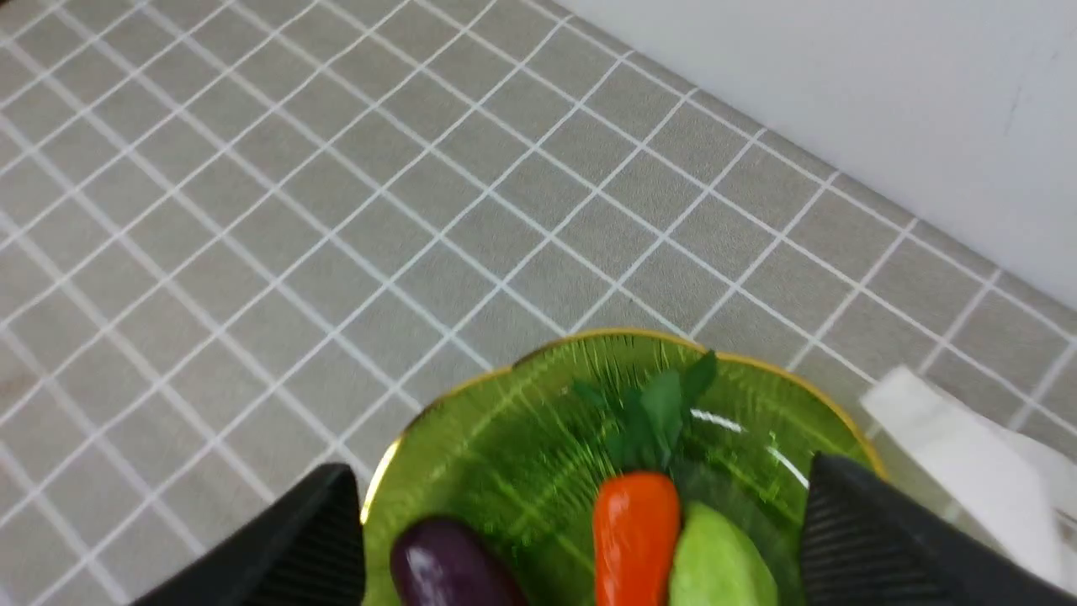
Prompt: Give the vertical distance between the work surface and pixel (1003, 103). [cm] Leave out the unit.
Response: 9.8

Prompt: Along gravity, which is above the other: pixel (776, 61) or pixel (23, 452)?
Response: pixel (776, 61)

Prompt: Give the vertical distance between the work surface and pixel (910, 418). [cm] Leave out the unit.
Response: 7.1

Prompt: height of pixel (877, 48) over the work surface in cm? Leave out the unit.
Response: 9.2

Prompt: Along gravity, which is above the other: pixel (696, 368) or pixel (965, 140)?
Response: pixel (965, 140)

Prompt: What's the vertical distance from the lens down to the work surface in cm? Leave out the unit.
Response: 36.6

